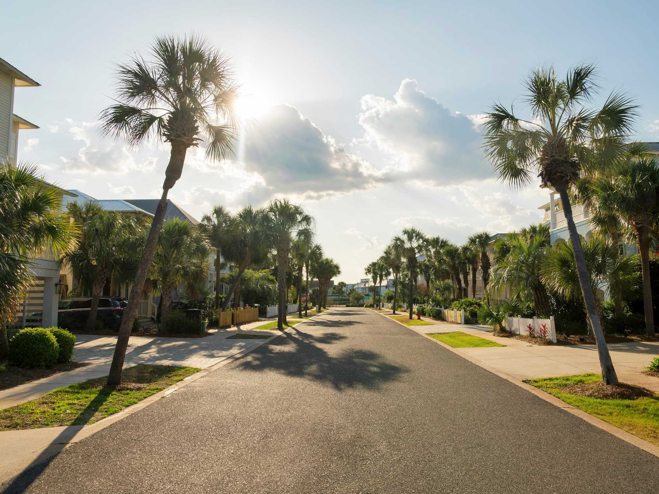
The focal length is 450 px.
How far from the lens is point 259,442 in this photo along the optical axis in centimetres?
587

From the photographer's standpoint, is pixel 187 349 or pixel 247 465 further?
pixel 187 349

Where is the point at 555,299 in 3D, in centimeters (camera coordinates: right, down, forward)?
(1066, 249, 2140)

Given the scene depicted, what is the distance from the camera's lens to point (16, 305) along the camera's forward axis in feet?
31.6

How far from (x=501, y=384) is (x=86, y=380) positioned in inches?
357

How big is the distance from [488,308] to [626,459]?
1885 centimetres

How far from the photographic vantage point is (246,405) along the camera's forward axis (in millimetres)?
7913

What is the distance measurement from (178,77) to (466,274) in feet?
134

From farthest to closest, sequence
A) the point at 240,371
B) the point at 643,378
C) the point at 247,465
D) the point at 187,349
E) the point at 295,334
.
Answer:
the point at 295,334 > the point at 187,349 > the point at 240,371 > the point at 643,378 > the point at 247,465

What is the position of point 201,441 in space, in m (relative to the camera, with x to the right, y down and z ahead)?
(-1.65, 2.51, 5.87)

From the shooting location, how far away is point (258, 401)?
27.0 ft

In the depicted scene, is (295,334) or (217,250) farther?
(217,250)

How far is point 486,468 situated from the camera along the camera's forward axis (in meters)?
4.99

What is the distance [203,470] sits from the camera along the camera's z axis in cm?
489

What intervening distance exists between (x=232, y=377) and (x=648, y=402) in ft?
27.7

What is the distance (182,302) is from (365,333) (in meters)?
13.3

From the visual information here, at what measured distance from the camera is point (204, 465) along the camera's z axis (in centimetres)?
503

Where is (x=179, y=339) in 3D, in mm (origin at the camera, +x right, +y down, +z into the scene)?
(-6424, 3966, 19471)

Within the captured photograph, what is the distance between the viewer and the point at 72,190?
1344 inches

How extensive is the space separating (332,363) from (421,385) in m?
3.88

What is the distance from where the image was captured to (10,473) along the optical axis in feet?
15.6

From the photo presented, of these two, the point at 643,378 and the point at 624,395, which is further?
the point at 643,378

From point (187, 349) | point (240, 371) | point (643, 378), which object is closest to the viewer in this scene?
point (643, 378)
